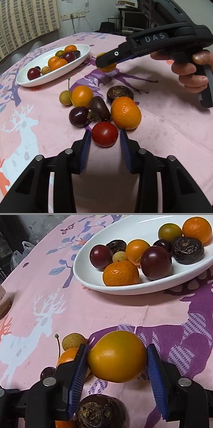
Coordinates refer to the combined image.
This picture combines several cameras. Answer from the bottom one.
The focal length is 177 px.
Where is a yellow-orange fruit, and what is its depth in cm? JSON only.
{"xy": [117, 357], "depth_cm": 10.7}
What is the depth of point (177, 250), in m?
0.214
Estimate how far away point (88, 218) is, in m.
0.554
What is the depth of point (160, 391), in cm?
7.8
